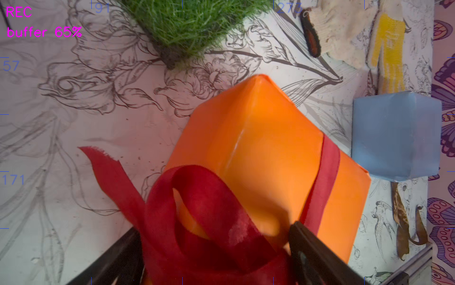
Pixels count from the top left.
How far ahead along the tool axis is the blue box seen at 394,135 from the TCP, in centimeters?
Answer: 17.5
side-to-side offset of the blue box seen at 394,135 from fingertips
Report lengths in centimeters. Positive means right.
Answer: 28.8
